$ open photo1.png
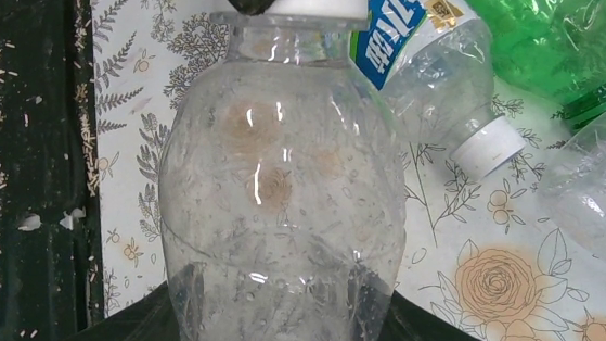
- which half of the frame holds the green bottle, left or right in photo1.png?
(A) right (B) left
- A
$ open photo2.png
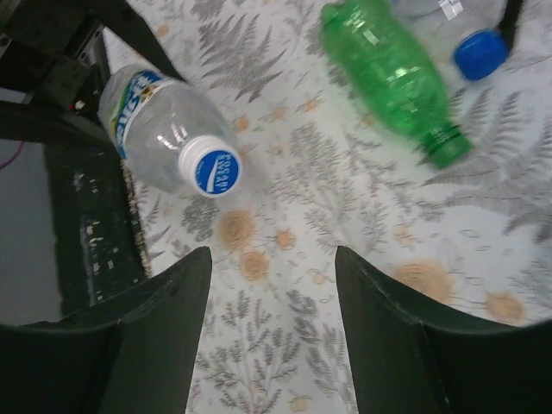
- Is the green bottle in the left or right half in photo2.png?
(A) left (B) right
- B
